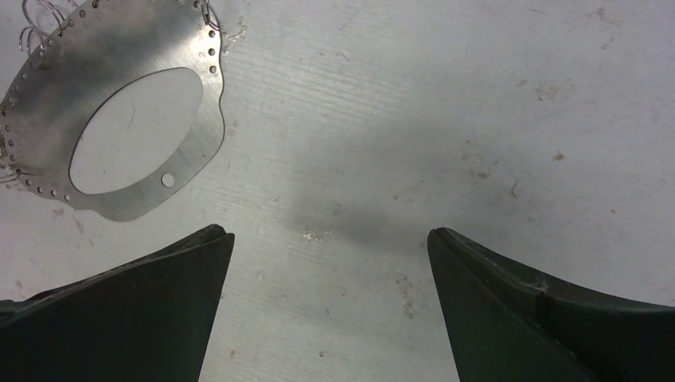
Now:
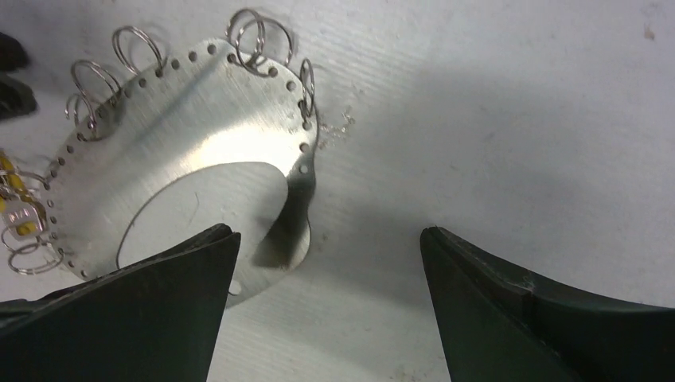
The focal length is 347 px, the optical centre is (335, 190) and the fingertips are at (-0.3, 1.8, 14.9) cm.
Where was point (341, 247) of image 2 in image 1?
[249, 131]
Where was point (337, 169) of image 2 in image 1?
[239, 66]
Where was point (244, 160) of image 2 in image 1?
[166, 68]
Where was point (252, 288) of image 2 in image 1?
[182, 178]
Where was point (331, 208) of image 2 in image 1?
[237, 99]
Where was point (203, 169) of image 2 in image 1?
[134, 80]
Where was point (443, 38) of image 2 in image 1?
out of view
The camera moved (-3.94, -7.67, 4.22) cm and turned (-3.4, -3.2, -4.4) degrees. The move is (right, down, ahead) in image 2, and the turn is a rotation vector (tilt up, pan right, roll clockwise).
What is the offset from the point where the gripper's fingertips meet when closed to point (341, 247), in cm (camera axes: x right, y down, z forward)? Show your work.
Match in image 1: (249, 131)
Lens distortion: small
Corrected for the turn = (249, 131) rotated by (3.4, 3.2, 4.4) degrees = (274, 105)
Shift in y = 105 - 247 = -142 px
Pixels from centre = 105 - 190 = -85 px
Depth = (focal length * move down - pixels from centre * move ahead) / shift = (347 * (-7.67) - (-85) * 4.22) / (-142) = (-2661.49 - (-358.7)) / (-142) = -2302.79 / (-142) = 16.2 cm
Right of the camera = (x - centre x) * depth / focal length = (341 - 335) * 16.2 / 347 = 0.3 cm
Down from the camera = (y - centre y) * depth / focal length = (247 - 190) * 16.2 / 347 = 2.7 cm
From the fingertips = (right, down, depth) - fingertips = (0.3, 2.7, 16.2) - (-0.3, 1.8, 14.9) = (0.6, 0.9, 1.3) cm
Would the fingertips close on that exact spot? maybe
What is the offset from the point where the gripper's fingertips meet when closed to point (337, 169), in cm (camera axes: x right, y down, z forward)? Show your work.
Match in image 1: (239, 66)
Lens distortion: small
Corrected for the turn = (239, 66) rotated by (3.4, 3.2, 4.4) degrees = (268, 38)
Shift in y = 38 - 169 = -131 px
Pixels from centre = 38 - 190 = -152 px
Depth = (focal length * move down - pixels from centre * move ahead) / shift = (347 * (-7.67) - (-152) * 4.22) / (-131) = (-2661.49 - (-641.44)) / (-131) = -2020.05 / (-131) = 15.4 cm
Right of the camera = (x - centre x) * depth / focal length = (337 - 335) * 15.4 / 347 = 0.1 cm
Down from the camera = (y - centre y) * depth / focal length = (169 - 190) * 15.4 / 347 = -0.9 cm
From the fingertips = (right, down, depth) - fingertips = (0.1, -0.9, 15.4) - (-0.3, 1.8, 14.9) = (0.4, -2.7, 0.5) cm
Would the fingertips close on that exact spot? no
